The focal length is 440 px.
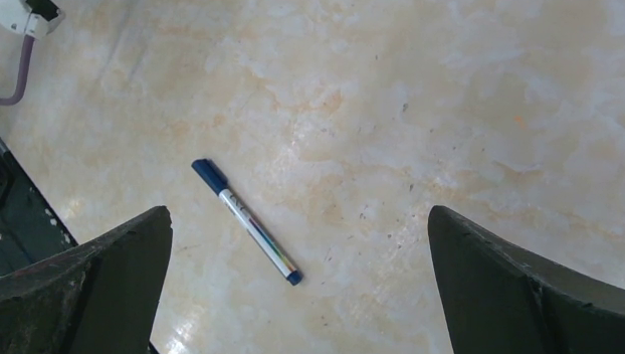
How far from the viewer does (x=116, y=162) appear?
45.0cm

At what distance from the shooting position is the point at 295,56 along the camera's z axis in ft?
1.152

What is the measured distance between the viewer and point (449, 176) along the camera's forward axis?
0.288m

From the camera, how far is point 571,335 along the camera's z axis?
70mm

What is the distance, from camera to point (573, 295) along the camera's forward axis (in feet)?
0.254

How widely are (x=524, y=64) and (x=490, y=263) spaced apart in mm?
213

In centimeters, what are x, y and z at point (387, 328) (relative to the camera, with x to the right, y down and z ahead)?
(5.1, 10.3, 30.3)

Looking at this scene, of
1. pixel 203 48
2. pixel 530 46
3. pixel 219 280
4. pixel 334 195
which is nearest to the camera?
pixel 530 46

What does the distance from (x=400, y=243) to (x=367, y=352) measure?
80mm

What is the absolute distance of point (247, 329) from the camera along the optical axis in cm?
35.8

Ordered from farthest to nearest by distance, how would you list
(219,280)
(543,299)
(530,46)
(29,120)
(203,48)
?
(29,120), (203,48), (219,280), (530,46), (543,299)

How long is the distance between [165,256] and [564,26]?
0.262m

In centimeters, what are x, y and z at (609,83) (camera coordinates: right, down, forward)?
(17.2, -5.4, 24.7)

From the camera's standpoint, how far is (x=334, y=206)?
0.327m

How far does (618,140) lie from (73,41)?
54.1 centimetres

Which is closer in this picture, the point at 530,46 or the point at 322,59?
the point at 530,46

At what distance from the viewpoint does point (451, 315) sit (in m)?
0.128

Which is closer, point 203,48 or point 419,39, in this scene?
point 419,39

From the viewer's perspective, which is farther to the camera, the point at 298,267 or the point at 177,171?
the point at 177,171

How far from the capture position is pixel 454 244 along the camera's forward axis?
4.95 inches

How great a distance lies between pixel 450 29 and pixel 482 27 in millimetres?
21

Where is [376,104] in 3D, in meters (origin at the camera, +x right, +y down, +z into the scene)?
(0.046, -0.053, 0.316)

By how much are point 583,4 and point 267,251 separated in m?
0.270
